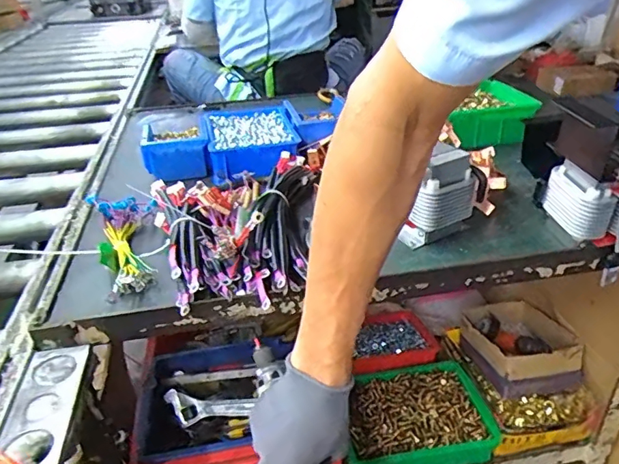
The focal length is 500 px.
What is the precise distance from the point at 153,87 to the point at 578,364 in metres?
1.296

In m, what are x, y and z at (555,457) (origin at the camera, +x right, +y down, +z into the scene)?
(0.407, 0.373, 0.824)

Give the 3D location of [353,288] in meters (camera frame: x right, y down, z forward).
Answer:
(0.036, 0.047, 0.413)

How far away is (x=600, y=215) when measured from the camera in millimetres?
574

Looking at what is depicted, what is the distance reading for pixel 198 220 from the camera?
656 mm

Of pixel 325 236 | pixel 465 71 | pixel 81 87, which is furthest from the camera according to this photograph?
pixel 81 87

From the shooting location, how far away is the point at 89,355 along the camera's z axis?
497mm

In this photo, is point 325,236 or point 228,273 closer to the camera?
point 325,236

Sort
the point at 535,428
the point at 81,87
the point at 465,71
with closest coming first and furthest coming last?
the point at 465,71 < the point at 535,428 < the point at 81,87

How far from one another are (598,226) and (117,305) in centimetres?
55.5

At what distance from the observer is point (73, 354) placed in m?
0.509

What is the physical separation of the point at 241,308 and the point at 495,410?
1.723 feet

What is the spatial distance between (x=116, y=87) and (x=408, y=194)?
131.2 cm

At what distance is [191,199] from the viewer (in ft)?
2.210

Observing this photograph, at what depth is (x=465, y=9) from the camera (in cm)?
26.8

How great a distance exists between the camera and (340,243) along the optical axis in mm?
396

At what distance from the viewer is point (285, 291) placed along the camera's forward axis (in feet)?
1.771

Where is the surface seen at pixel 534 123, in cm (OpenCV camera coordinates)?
(38.1, -18.4, 84.1)

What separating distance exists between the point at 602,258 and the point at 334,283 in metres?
0.380

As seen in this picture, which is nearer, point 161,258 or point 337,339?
point 337,339

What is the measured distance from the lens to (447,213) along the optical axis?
618mm

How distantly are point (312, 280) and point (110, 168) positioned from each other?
605 mm
